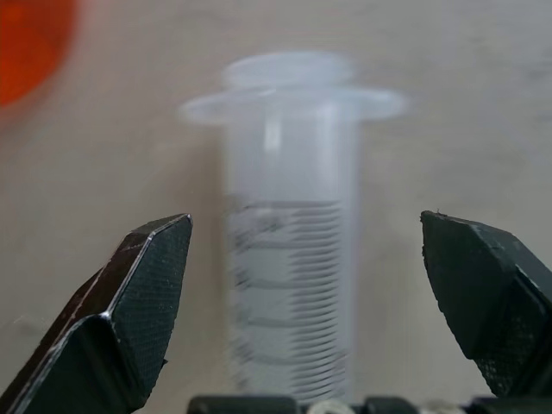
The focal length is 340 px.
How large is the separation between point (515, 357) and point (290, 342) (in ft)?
0.183

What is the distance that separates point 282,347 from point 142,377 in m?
0.044

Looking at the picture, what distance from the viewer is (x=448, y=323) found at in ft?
0.274

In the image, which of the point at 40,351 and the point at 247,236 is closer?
the point at 40,351

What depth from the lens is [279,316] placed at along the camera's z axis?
10.0 centimetres

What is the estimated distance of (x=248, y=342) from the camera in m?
0.104

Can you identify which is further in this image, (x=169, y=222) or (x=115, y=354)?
(x=169, y=222)

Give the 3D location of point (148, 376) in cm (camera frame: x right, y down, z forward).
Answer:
(-2.6, 3.6, 7.1)

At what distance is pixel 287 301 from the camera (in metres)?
0.099

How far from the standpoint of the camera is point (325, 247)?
0.326ft

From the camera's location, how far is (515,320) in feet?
0.210

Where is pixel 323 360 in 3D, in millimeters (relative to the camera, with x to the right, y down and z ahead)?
(16, 46, 102)

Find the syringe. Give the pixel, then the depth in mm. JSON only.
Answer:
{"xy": [288, 285], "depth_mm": 99}

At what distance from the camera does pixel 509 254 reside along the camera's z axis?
0.067 m

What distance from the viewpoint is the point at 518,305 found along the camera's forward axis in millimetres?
63

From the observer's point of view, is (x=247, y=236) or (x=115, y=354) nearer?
(x=115, y=354)

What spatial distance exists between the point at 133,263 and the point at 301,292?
50 mm
